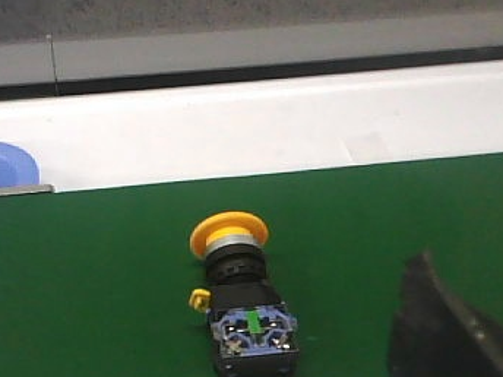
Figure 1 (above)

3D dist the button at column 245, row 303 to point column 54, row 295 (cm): 9.7
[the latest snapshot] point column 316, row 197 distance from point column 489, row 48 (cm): 28.0
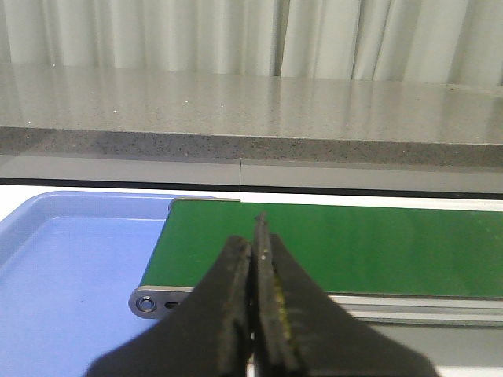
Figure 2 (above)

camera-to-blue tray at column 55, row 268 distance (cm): 42.1
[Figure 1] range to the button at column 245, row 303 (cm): 31.6
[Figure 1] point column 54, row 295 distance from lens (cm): 34.5
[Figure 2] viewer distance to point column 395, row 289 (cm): 31.4
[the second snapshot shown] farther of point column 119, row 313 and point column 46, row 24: point column 46, row 24
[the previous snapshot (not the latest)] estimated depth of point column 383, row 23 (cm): 56.2
